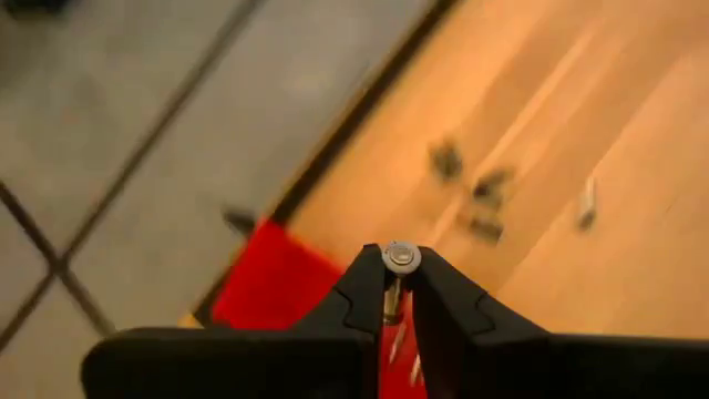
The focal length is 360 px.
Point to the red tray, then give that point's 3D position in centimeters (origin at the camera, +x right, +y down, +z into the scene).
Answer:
[271,290], at (-8.5, 8.7, 35.5)

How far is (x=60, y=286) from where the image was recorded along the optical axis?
1731 millimetres

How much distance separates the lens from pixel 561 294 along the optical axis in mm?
350

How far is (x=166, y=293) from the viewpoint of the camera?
153.8 centimetres

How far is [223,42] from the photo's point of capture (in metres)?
1.721

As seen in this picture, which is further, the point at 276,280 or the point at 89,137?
the point at 89,137

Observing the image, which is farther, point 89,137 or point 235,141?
point 89,137

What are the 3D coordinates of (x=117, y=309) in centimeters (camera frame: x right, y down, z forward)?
(-107.9, 47.9, 160.0)

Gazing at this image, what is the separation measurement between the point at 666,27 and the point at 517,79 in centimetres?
14.9

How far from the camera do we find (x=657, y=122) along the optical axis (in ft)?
1.163

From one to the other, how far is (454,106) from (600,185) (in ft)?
0.567

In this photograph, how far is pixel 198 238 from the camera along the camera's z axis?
154.2cm

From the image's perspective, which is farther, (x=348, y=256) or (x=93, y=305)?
(x=93, y=305)

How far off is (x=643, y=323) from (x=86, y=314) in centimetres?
205.1

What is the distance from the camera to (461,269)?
1.252ft

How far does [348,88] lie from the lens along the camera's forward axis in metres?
1.441

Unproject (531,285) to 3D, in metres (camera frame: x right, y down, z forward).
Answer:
(0.174, 0.083, 0.359)

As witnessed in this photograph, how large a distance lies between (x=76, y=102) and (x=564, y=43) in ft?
7.890
